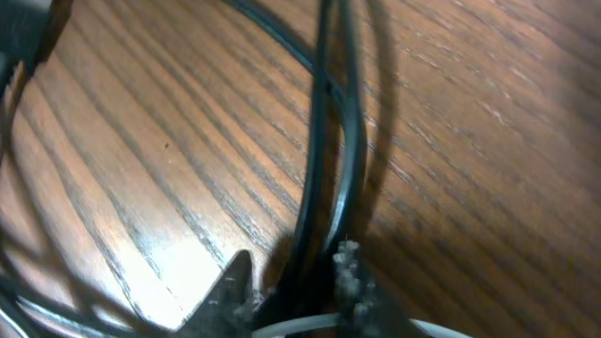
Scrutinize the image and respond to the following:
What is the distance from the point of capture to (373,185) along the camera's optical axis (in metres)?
0.104

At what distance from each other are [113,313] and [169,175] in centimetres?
4.6

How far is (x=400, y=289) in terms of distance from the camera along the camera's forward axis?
9.9 centimetres

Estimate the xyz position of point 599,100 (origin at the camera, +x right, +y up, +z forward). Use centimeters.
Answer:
(7.7, 1.8, 9.6)

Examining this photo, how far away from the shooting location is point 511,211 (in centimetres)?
9.6

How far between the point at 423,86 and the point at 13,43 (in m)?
0.142

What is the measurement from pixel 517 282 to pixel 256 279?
0.222 feet

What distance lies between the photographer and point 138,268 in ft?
0.372

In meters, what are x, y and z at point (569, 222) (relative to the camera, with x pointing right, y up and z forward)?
(0.067, -0.013, 0.094)

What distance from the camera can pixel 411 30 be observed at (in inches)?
4.24

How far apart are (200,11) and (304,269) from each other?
91 millimetres

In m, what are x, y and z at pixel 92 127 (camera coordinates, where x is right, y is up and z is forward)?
(-0.072, 0.014, 0.124)

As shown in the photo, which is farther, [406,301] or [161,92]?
[161,92]

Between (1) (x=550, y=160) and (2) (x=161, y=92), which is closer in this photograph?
(1) (x=550, y=160)

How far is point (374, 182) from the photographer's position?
10.4cm

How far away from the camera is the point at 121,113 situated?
122 millimetres

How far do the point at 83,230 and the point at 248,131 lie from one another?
64 mm

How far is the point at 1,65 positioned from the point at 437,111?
0.496 ft

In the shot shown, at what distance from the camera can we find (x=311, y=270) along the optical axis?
102mm

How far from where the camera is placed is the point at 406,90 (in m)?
0.106
